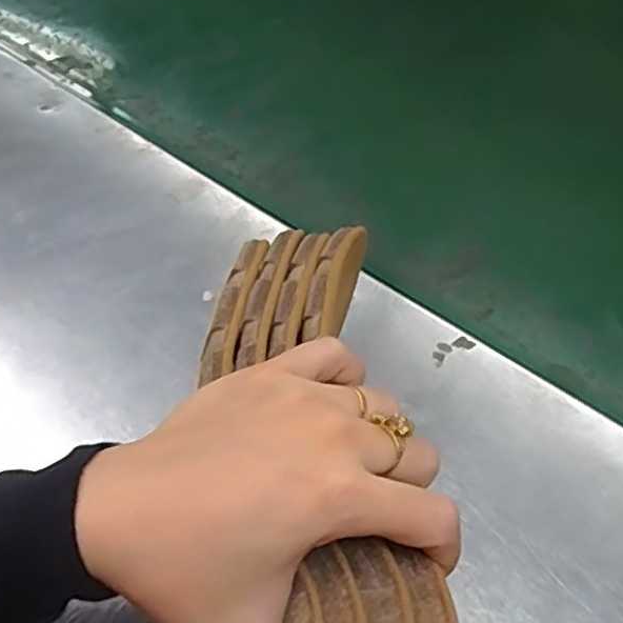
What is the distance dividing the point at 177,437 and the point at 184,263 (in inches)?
7.89

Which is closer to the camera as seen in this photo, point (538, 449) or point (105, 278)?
point (538, 449)

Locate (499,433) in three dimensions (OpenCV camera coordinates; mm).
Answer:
(101, 65, 351)

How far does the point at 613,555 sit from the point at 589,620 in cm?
3.3

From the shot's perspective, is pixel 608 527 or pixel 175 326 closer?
pixel 608 527

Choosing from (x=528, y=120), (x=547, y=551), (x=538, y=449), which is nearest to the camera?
(x=547, y=551)

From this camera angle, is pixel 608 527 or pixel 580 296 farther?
pixel 580 296

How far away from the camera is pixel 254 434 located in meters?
0.23

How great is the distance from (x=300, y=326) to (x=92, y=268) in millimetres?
191

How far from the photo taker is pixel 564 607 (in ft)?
0.98

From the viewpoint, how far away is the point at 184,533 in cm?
21.7

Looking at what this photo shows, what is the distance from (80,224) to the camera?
1.451 ft

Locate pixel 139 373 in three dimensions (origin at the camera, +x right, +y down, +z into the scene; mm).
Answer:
(-94, 33, 375)

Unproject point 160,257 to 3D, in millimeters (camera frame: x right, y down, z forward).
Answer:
(-96, -36, 426)

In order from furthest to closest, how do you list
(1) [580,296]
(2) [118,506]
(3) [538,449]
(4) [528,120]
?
(4) [528,120] → (1) [580,296] → (3) [538,449] → (2) [118,506]

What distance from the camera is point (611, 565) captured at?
309 mm

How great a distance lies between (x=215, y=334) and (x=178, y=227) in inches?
7.12

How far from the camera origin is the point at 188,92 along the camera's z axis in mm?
562

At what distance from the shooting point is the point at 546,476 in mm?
336

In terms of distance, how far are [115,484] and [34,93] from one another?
41.9 centimetres

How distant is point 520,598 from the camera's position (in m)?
0.30

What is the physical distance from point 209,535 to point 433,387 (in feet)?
0.60

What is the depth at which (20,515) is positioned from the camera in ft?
0.73
